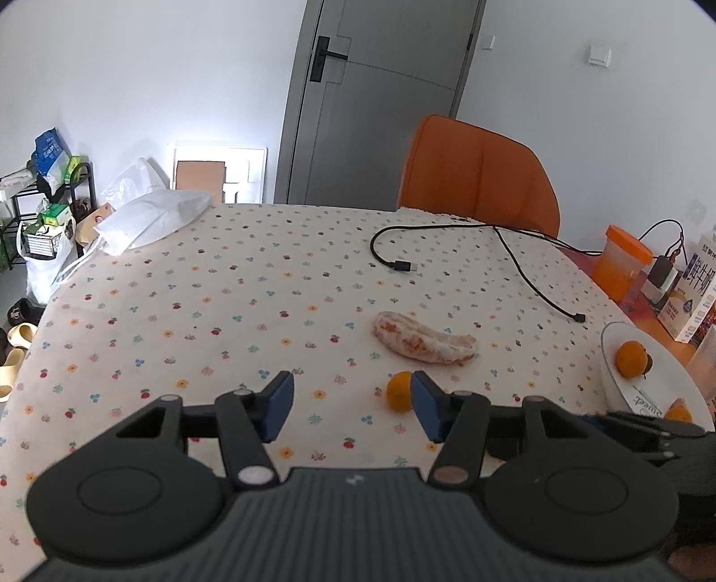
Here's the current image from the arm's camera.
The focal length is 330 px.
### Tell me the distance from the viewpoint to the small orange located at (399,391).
Roughly 20 centimeters.

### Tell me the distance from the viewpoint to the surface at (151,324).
Roughly 21 centimeters.

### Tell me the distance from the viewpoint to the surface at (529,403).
Roughly 9 centimeters.

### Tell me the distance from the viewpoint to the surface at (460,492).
Roughly 6 centimeters.

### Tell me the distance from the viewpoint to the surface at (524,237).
Roughly 53 centimeters.

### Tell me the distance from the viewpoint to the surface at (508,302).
Roughly 34 centimeters.

